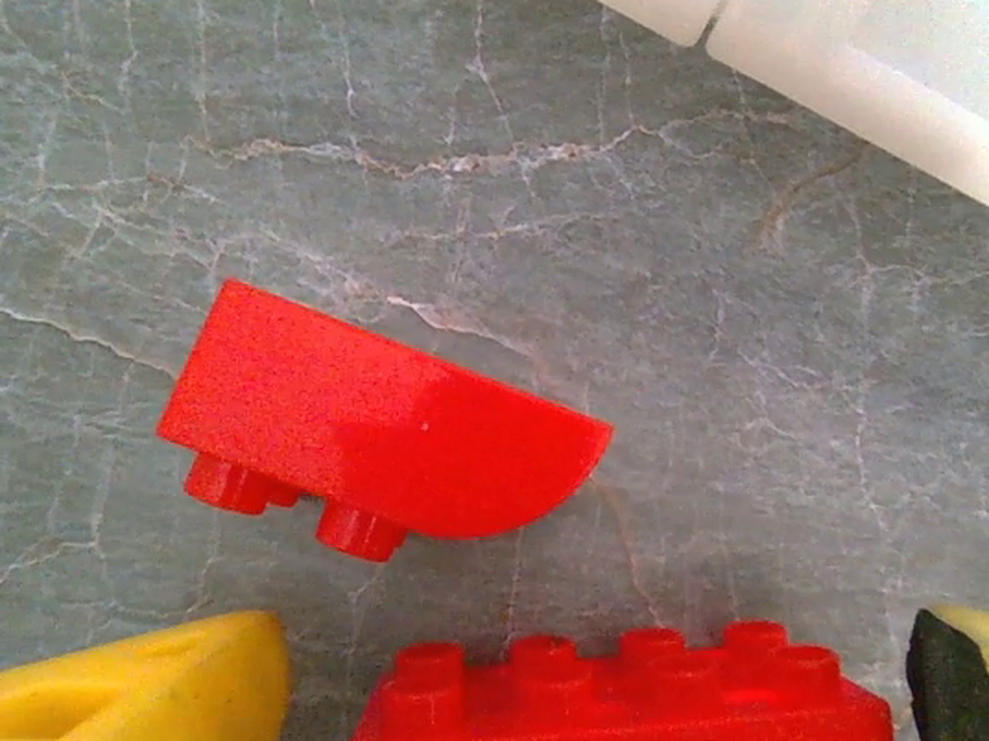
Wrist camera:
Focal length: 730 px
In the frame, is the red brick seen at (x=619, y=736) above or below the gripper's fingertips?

below

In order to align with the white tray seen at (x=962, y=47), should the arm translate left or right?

right

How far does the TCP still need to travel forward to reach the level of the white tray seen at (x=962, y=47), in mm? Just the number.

30

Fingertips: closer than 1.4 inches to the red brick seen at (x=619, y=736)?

yes

